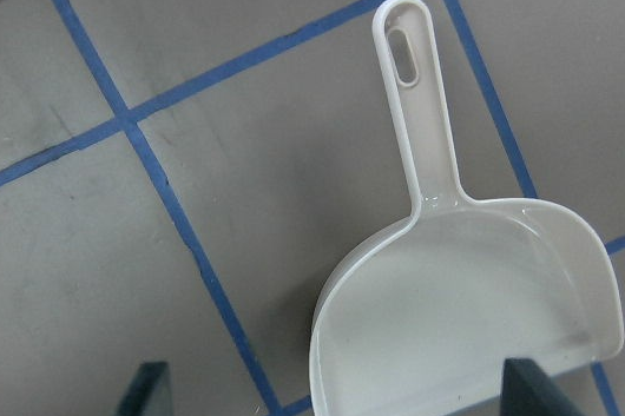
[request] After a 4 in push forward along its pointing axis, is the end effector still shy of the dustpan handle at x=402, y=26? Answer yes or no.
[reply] yes
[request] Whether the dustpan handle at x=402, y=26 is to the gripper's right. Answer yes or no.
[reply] yes
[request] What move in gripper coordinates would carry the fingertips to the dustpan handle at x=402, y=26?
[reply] 2.1 in right; 5.0 in up; 9.0 in forward
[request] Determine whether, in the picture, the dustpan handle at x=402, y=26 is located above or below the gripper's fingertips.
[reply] above
